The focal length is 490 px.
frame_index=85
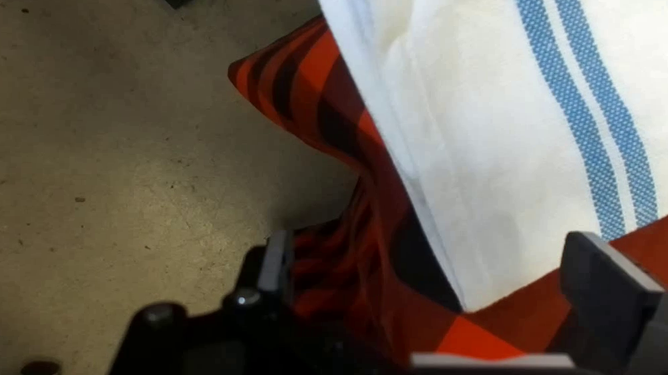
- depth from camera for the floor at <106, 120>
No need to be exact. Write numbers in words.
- eight hundred fifty-nine millimetres
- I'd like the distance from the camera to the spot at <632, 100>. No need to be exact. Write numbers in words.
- one hundred eighty-eight millimetres
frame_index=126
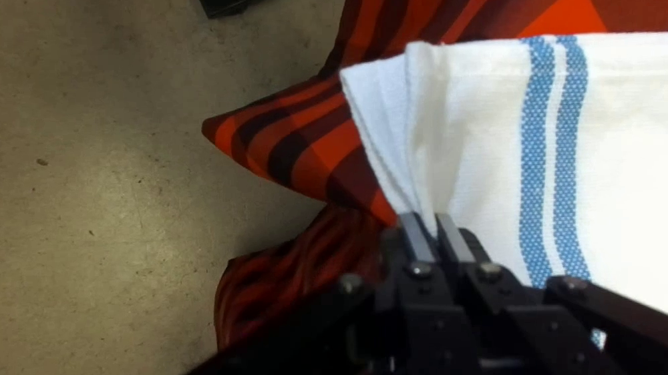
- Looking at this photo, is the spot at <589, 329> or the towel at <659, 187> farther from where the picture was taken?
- the towel at <659, 187>
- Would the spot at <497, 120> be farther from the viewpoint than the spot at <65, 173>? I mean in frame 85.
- nope
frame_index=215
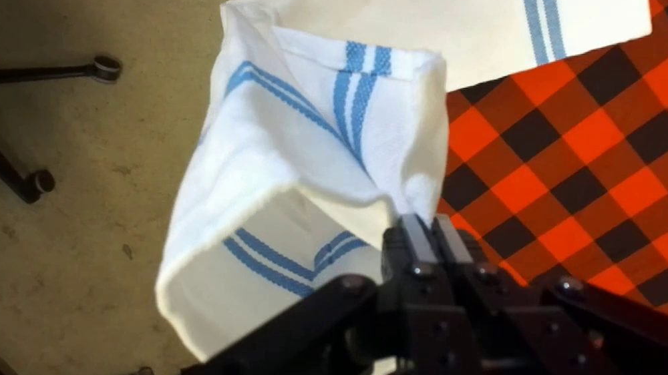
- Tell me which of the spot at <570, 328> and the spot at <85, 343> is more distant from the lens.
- the spot at <85, 343>
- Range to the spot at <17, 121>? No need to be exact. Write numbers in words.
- one thousand two hundred eighty-six millimetres
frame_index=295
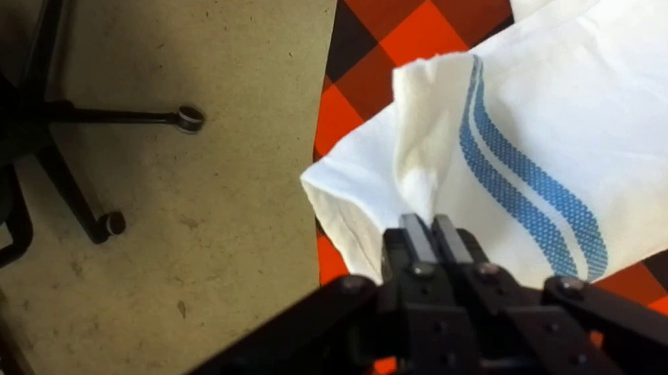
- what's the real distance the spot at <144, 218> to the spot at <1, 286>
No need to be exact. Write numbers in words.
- six hundred twenty-six millimetres
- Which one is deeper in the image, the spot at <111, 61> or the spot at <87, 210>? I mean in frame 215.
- the spot at <87, 210>
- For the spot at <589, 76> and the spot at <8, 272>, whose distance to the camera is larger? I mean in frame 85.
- the spot at <8, 272>
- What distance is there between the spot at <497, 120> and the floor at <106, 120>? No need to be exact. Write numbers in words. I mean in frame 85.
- eight hundred twenty-two millimetres
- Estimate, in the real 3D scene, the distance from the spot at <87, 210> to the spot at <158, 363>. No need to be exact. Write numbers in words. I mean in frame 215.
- five hundred ninety-six millimetres
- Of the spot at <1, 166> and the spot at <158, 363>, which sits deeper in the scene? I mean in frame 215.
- the spot at <158, 363>
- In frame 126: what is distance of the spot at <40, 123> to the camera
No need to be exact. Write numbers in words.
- eight hundred twenty-seven millimetres
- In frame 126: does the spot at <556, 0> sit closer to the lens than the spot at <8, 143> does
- yep
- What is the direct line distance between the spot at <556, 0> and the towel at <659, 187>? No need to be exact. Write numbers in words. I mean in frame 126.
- eighty-four millimetres
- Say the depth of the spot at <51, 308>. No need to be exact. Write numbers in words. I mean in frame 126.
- eight hundred forty-eight millimetres
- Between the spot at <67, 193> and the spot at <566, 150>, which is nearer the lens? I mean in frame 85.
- the spot at <566, 150>
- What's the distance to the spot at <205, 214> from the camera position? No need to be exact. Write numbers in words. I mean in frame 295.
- one thousand two hundred eighty-one millimetres
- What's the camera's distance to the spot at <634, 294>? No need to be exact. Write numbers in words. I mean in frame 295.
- three hundred eighteen millimetres
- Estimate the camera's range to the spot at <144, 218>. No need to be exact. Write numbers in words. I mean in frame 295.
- one thousand three hundred thirty-six millimetres
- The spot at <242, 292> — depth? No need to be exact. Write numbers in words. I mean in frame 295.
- one thousand three hundred seventeen millimetres
